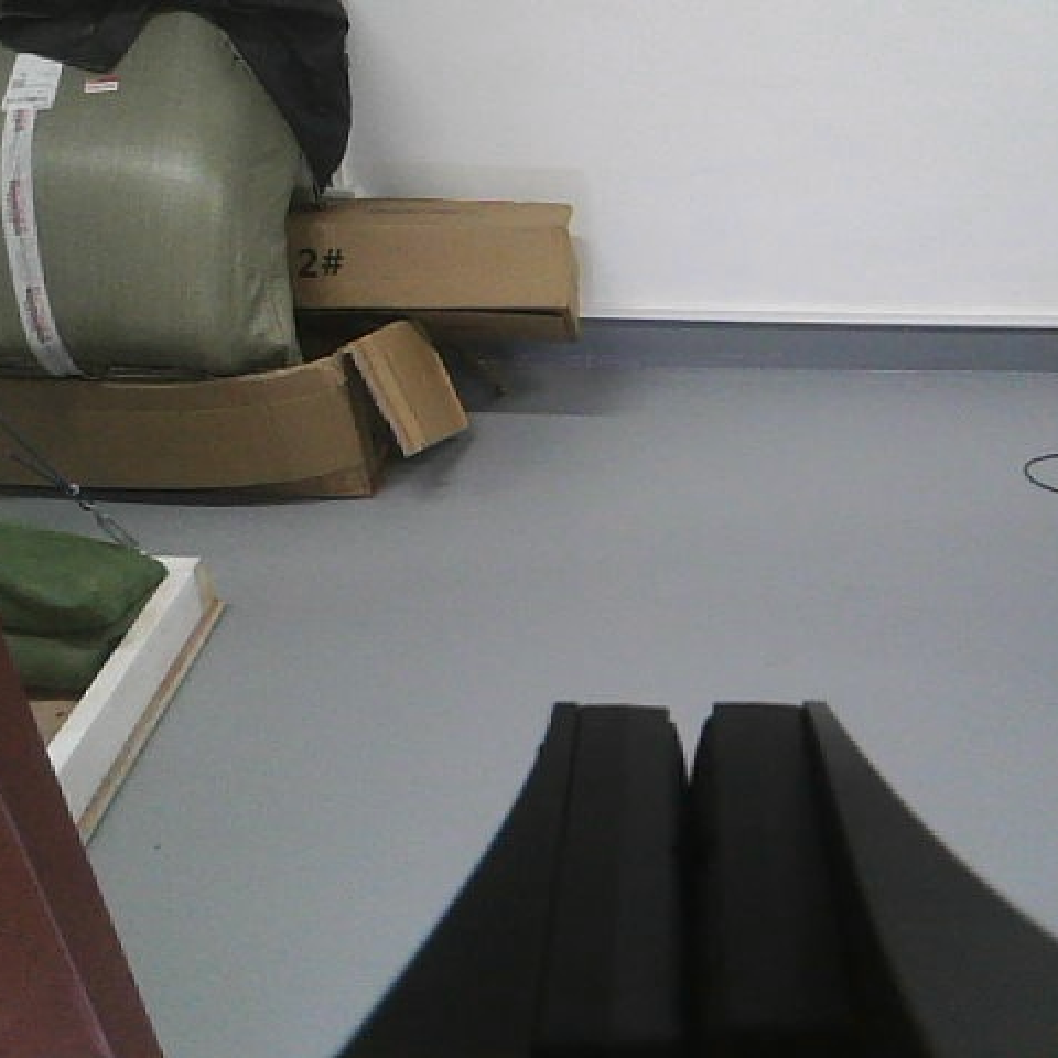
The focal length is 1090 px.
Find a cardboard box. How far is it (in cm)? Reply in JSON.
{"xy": [477, 270], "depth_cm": 195.9}
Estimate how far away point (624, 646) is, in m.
1.56
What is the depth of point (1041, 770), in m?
1.37
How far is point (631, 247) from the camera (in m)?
2.24
